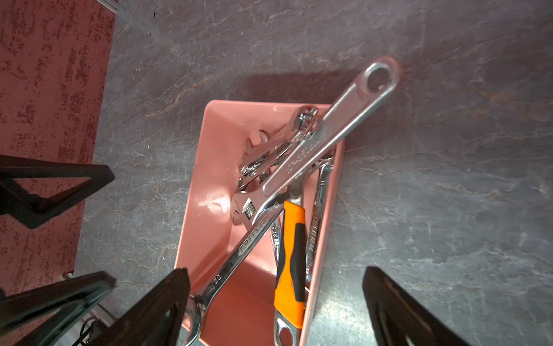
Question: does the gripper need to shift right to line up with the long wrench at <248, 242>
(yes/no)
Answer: No

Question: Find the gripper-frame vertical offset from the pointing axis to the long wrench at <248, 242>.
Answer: Down: 8.1 cm

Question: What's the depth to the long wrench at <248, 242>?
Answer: About 22.3 cm

